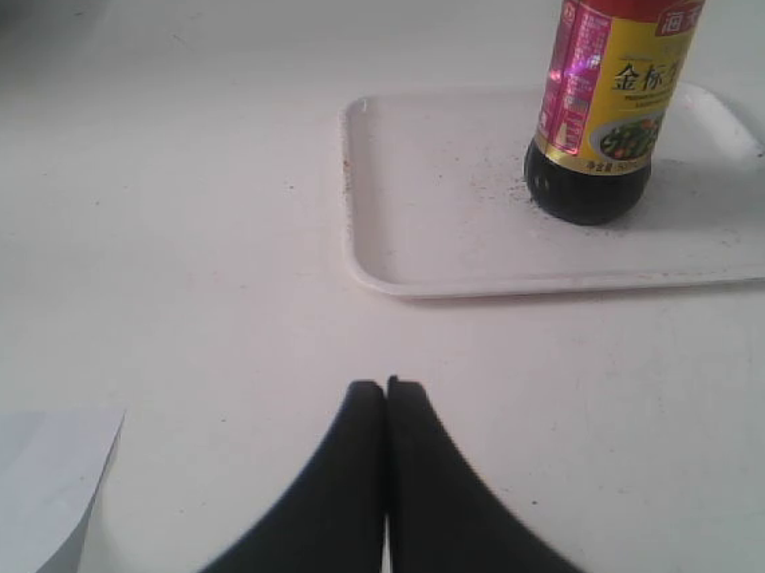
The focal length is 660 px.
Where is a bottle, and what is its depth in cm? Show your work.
Location: (614, 89)
Edge pixels: (551, 62), (670, 100)
Apparent size = sqrt((670 - 551)^2 + (100 - 62)^2) = 125 px
Actual size ≈ 5.8 cm
Depth = focal length * actual size / apparent size = 660 * 5.8 / 125 = 30.6 cm
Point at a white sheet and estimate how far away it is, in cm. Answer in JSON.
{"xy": [18, 498], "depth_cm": 25.2}
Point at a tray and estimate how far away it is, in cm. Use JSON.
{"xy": [406, 217], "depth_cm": 37.3}
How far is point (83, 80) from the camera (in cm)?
49.5
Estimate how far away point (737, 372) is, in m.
0.294
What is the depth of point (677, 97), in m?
0.468
